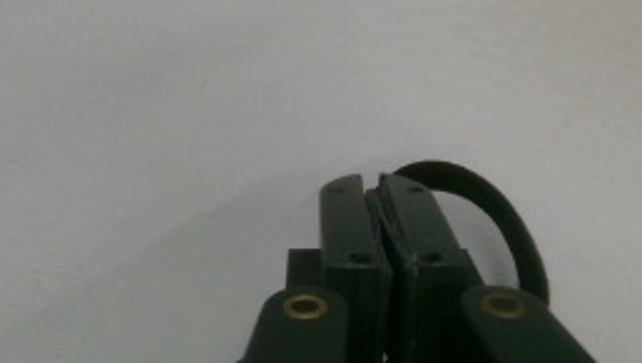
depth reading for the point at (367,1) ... 0.167 m
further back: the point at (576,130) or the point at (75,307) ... the point at (576,130)
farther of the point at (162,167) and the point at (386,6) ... the point at (386,6)
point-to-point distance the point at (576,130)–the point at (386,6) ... 0.066 m
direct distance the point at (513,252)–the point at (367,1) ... 0.089 m
